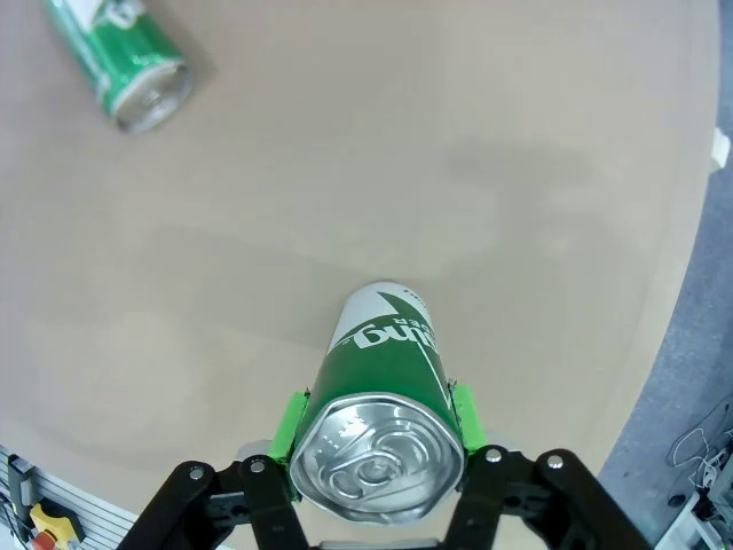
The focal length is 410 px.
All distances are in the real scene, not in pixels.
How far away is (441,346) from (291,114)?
16.1 cm

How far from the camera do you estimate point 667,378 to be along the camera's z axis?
1151 millimetres

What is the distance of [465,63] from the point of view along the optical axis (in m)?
0.21

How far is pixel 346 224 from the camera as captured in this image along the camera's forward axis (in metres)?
0.23

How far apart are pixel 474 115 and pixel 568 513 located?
197 millimetres

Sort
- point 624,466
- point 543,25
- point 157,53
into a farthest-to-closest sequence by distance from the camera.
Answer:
point 624,466, point 543,25, point 157,53

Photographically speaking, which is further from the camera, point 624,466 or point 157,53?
point 624,466

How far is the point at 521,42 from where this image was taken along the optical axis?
0.20 metres

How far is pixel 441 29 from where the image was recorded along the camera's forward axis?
7.93 inches

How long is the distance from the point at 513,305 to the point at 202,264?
19.0 centimetres

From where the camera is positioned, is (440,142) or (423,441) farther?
(440,142)

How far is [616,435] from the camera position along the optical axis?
0.853 ft

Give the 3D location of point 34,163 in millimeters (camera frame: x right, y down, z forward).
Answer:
(-247, -86, 233)

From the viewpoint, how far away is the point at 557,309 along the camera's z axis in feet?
0.78

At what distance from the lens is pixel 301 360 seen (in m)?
0.25

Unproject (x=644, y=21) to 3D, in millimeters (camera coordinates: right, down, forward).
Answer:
(179, -165, 186)

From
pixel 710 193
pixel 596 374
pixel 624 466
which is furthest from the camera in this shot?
pixel 624 466

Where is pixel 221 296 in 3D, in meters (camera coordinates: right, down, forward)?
(-0.089, 0.011, 0.247)

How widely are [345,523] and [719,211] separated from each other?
1.45m

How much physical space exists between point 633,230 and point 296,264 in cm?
20.9

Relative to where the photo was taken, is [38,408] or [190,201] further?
[38,408]

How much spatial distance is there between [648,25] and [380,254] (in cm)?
23.4

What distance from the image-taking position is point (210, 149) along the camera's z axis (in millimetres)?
226
